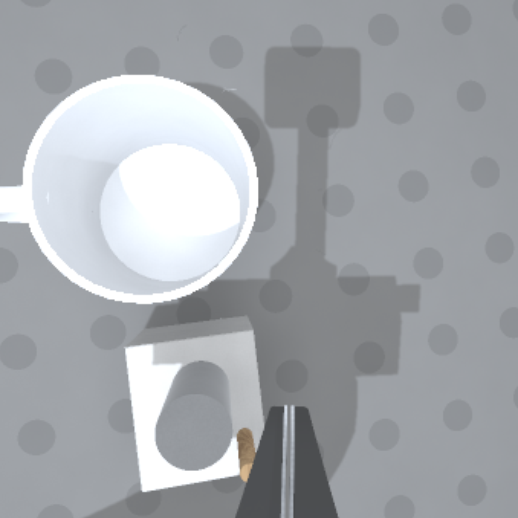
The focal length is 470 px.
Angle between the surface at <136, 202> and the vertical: 90°
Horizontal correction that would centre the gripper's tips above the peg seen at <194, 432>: 3 centimetres
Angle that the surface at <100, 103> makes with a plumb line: 0°
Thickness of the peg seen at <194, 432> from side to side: 3 centimetres
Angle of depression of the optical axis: 85°
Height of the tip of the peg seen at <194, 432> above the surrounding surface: 5 centimetres
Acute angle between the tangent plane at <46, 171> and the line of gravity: 0°
